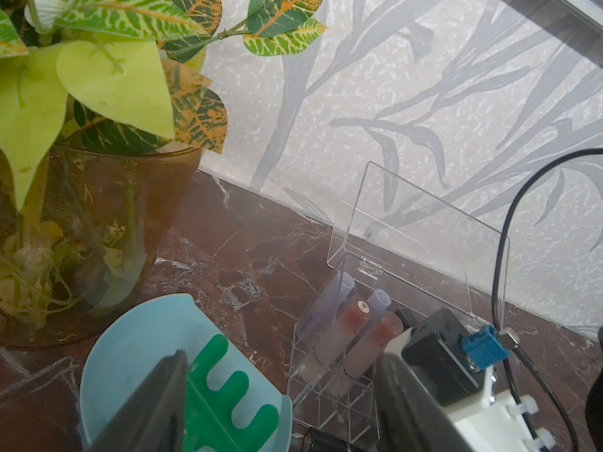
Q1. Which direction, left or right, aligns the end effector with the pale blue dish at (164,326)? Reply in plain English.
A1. I'm going with left.

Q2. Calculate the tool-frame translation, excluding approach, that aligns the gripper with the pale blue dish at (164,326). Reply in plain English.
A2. It's 94 mm left and 146 mm down in the gripper's frame.

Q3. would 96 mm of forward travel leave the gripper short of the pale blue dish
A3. yep

